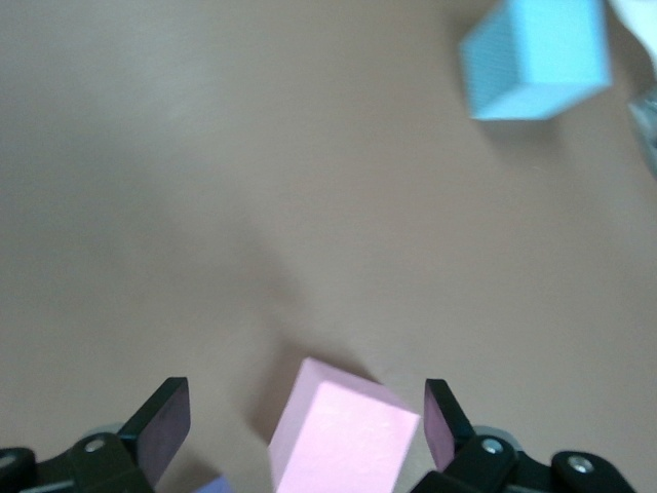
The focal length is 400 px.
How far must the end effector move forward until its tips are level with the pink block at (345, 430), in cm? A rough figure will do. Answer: About 4 cm along the axis.
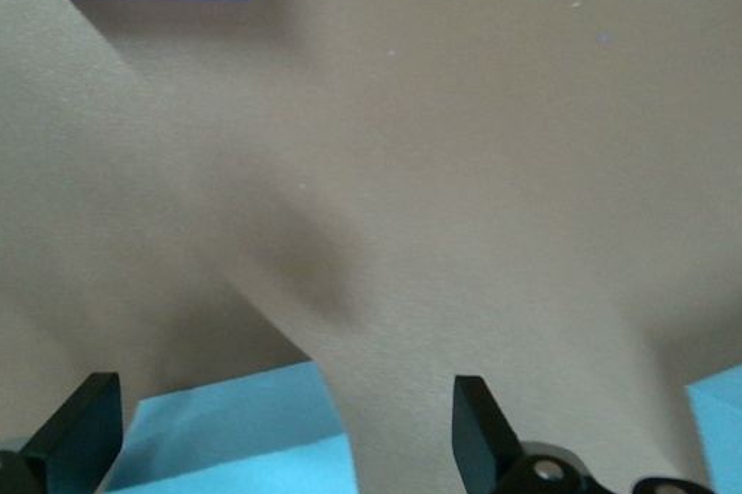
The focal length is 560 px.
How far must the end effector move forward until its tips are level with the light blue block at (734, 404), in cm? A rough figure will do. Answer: About 4 cm along the axis.
